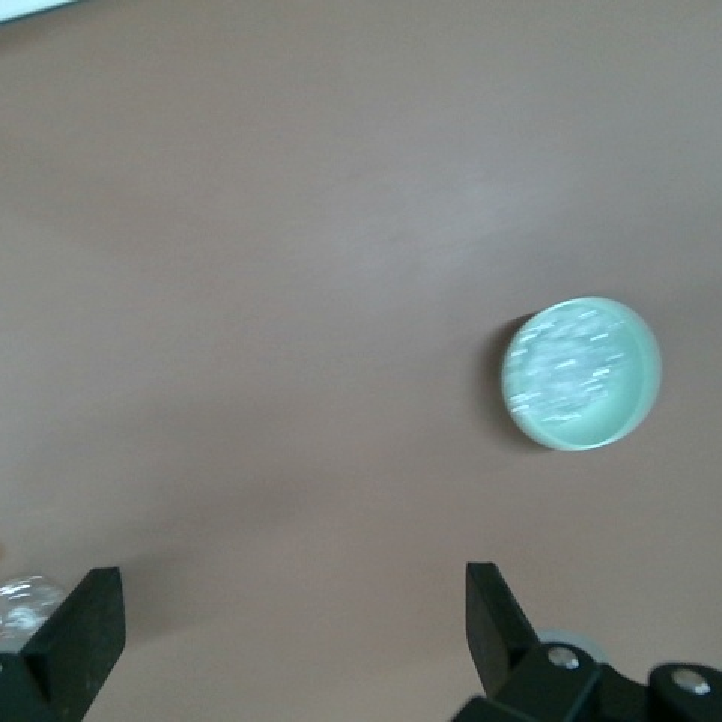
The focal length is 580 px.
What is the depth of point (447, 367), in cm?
56.0
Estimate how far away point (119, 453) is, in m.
0.55
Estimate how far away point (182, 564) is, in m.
0.56
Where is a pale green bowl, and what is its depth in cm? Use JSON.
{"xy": [579, 384], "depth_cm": 54.3}
